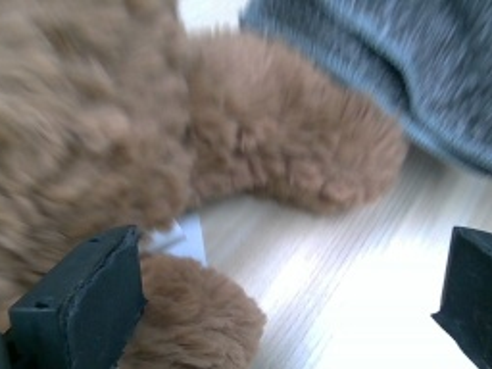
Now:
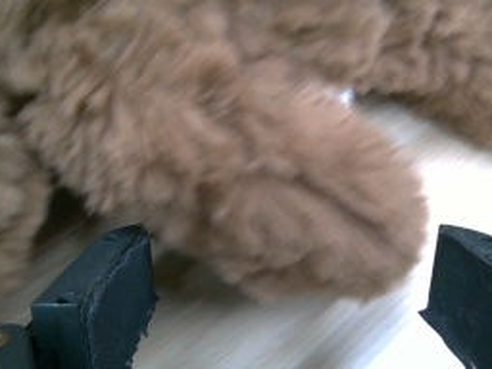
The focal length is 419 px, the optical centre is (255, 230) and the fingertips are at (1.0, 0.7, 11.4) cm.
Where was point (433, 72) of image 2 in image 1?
[254, 172]
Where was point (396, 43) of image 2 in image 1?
[210, 162]
